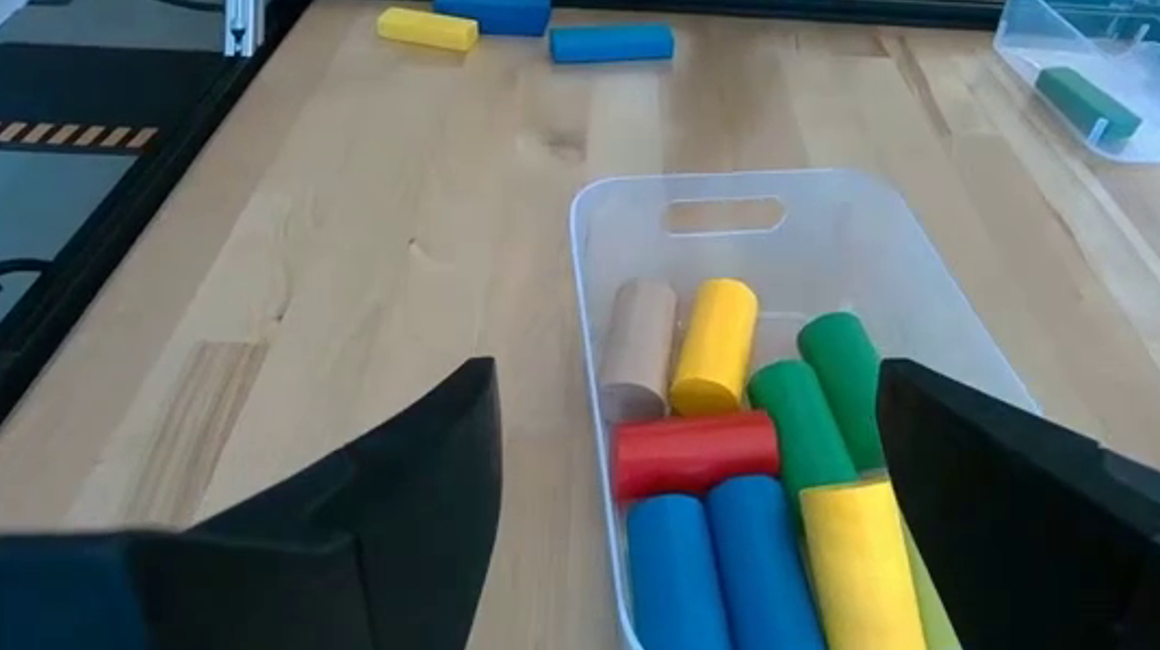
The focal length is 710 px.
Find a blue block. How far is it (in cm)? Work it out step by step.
Pixel: (636, 40)
Endpoints: (551, 46), (672, 40)
Span in the image = √((672 - 551)² + (46 - 40)²) = 121 px
Physical span ≈ 9.0 cm
Depth = focal length · physical span / span in the image = 710 · 9.0 / 121 = 52.8 cm
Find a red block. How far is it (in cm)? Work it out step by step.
Pixel: (679, 456)
Endpoints: (612, 463), (776, 447)
Span in the image = √((776 - 612)² + (463 - 447)²) = 165 px
Physical span ≈ 6.1 cm
Depth = focal length · physical span / span in the image = 710 · 6.1 / 165 = 26.2 cm
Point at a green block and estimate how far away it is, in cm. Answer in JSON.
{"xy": [1070, 92], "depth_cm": 49.2}
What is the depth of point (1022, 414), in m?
0.083
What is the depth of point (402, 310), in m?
0.340
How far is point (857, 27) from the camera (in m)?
0.596
